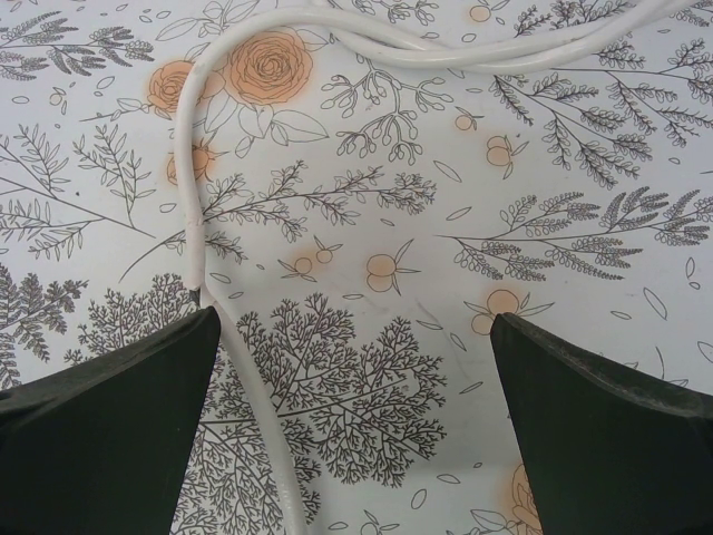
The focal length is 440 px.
From the camera's viewpoint, the farther of the spot at [167, 193] and the spot at [113, 411] is the spot at [167, 193].
Looking at the spot at [552, 382] and the spot at [616, 236], the camera sits closer to the spot at [552, 382].
distance from the spot at [589, 498] to the spot at [616, 236] is roughly 11.3 centimeters
Looking through the camera, the spot at [652, 252] is about 16.5 centimeters away.
Relative to the camera, the spot at [589, 498] sits at a depth of 8.5 centimeters.
A straight line from the spot at [552, 382] to the spot at [167, 193] would be 15.9 centimeters long.
